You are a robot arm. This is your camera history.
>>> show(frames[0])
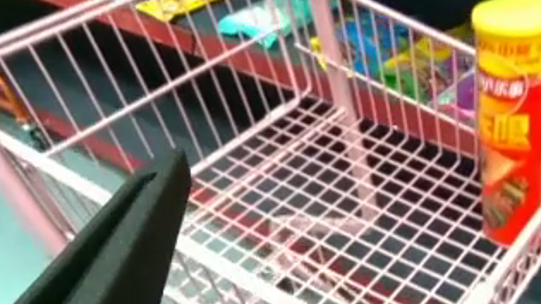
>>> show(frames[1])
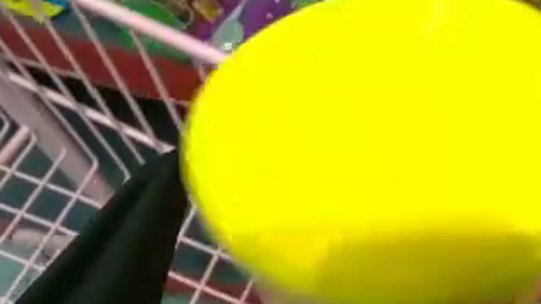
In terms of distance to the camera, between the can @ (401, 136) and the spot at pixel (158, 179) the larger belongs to the spot at pixel (158, 179).
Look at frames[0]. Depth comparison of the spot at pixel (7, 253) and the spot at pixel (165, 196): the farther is the spot at pixel (7, 253).
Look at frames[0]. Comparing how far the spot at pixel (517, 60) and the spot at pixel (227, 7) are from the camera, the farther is the spot at pixel (227, 7).
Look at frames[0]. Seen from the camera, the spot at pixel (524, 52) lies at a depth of 36.5 centimetres.
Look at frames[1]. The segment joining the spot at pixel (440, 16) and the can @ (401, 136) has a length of 2.9 centimetres.
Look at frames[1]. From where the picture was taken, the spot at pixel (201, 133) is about 10.1 centimetres away.
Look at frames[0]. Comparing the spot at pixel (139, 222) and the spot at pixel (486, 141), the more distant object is the spot at pixel (486, 141).
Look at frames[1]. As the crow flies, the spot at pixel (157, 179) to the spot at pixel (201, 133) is 2.3 centimetres.
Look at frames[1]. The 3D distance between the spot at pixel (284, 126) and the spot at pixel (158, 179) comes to 3.6 centimetres.
